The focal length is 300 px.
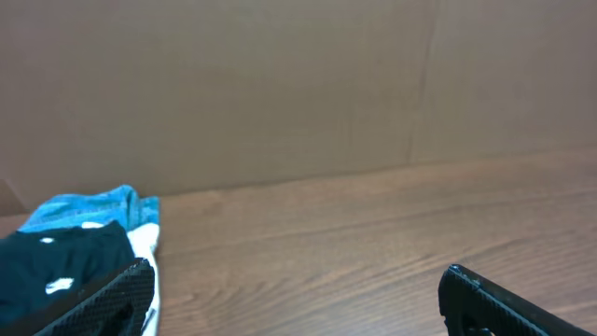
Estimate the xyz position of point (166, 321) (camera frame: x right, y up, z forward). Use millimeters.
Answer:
(-173, -198, 390)

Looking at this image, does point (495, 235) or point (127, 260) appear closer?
point (127, 260)

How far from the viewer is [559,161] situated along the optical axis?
2.314 ft

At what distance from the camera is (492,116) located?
676 millimetres

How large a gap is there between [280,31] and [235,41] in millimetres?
76

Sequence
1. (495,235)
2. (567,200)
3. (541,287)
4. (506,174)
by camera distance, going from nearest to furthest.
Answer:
1. (541,287)
2. (495,235)
3. (567,200)
4. (506,174)

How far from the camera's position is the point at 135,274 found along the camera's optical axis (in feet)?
0.280

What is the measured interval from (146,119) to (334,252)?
0.400m

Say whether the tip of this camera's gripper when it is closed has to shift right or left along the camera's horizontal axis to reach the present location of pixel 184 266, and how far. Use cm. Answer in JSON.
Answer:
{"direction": "left", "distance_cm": 17.8}

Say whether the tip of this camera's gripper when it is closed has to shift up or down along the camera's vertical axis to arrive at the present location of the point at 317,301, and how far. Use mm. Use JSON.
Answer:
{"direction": "down", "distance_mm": 147}

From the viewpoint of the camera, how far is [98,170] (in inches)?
22.53

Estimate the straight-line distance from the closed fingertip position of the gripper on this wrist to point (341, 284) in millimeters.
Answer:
369

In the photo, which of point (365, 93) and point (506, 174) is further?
point (506, 174)

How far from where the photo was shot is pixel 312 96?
0.573m

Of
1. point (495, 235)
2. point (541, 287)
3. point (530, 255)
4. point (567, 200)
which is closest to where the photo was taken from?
point (541, 287)

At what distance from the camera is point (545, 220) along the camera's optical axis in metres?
0.536

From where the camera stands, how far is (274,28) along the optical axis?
1.635ft

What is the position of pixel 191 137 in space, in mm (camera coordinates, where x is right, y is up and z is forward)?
(-204, 59, 573)

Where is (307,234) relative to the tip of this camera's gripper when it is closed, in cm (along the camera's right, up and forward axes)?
(1.4, -8.0, 42.7)

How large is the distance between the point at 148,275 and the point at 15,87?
58.0 centimetres

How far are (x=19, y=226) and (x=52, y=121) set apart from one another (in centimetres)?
21.7

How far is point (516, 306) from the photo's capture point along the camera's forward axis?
0.066 meters

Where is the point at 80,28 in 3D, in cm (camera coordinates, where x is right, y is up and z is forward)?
(-32.9, 21.1, 45.1)

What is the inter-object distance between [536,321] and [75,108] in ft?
2.077

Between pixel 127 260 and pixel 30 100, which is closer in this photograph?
pixel 127 260

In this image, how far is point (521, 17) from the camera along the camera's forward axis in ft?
1.869

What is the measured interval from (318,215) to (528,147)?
58.1cm
